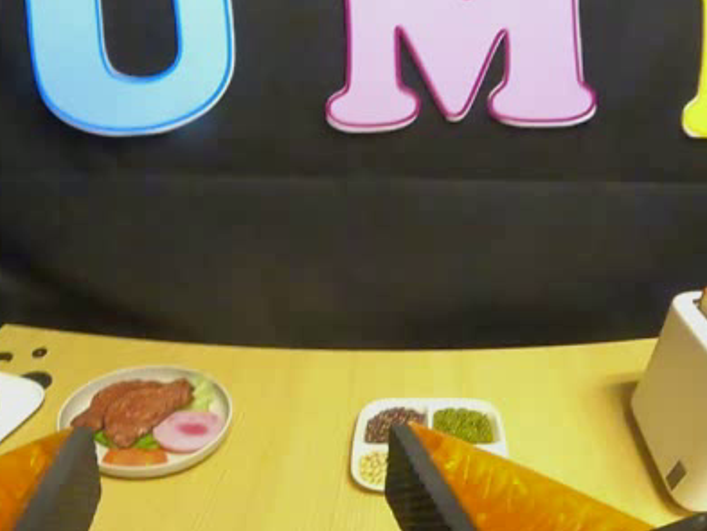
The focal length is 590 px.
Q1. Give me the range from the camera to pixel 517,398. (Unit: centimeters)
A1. 70.0

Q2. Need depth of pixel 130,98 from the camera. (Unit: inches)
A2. 26.9

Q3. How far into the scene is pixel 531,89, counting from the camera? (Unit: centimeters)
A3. 67.7

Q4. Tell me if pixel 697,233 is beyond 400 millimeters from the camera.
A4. yes

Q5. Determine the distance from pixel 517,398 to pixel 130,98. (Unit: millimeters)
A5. 653

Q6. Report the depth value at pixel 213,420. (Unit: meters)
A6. 0.651

